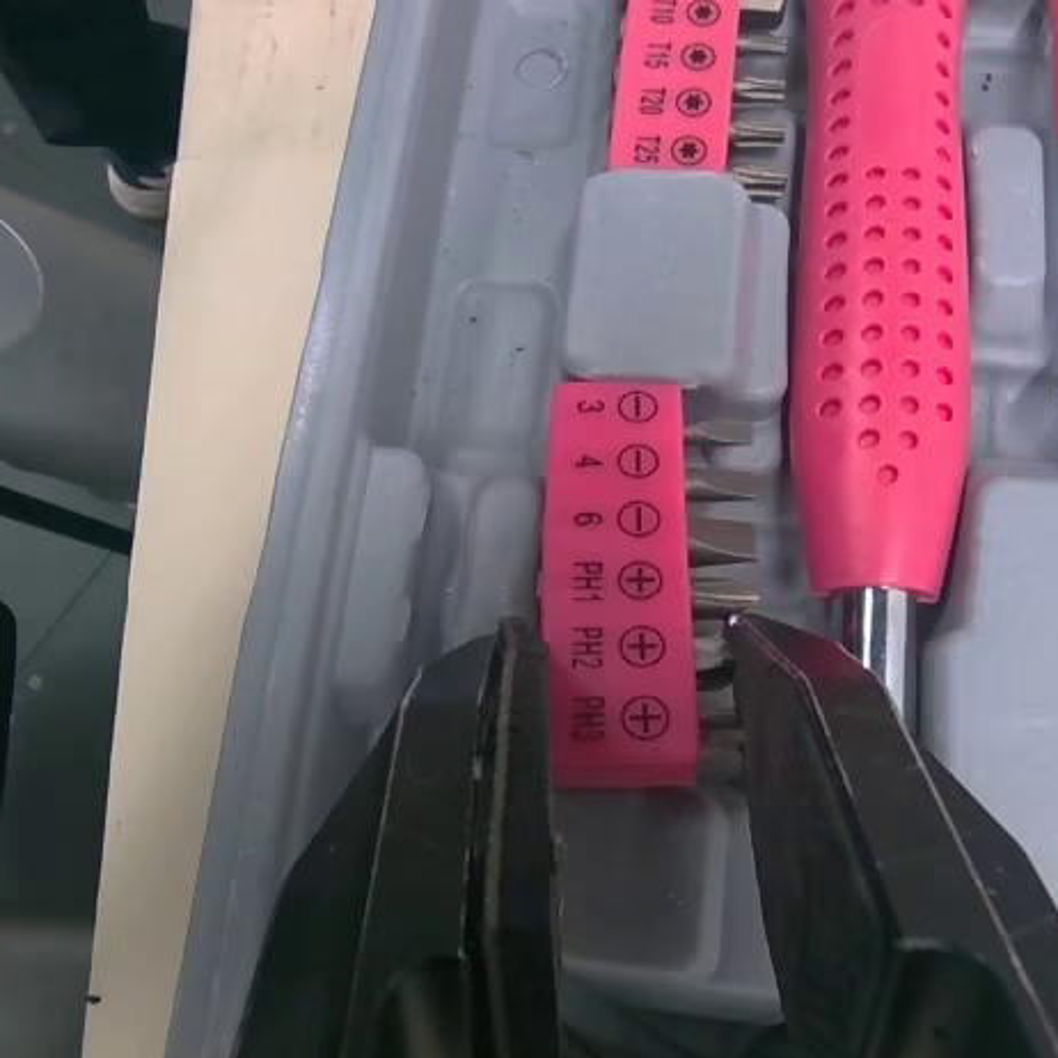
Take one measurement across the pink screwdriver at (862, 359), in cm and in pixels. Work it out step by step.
Actual size ≈ 2.0 cm
Edges: (795, 359), (967, 359)
Size in pixels = 967 - 795 = 172 px
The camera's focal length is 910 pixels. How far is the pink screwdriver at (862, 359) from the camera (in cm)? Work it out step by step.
Distance = focal length · actual size / size in pixels = 910 · 2.0 / 172 = 10.6 cm
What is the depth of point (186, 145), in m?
0.147
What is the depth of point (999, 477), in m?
0.107
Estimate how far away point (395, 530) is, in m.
0.112
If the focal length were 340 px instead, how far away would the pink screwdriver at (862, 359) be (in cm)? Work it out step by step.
Distance = focal length · actual size / size in pixels = 340 · 2.0 / 172 = 4.0 cm
